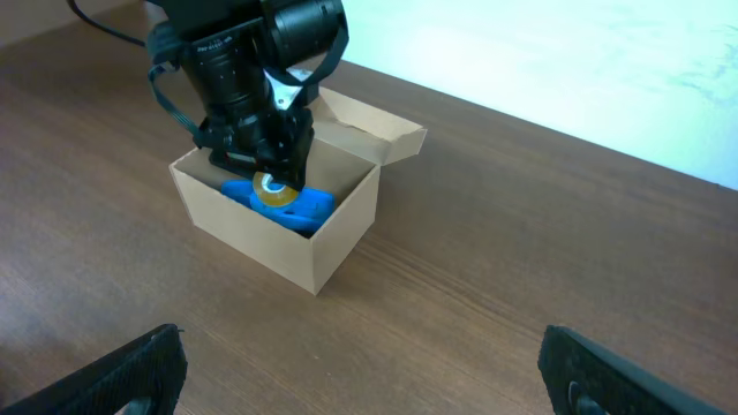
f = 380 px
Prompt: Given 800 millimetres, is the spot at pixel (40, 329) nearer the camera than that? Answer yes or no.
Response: Yes

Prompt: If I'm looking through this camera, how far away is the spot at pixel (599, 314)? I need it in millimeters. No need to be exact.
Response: The camera is 427 millimetres from the spot at pixel (599, 314).

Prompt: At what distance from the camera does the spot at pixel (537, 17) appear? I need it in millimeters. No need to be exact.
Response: Its depth is about 579 millimetres.

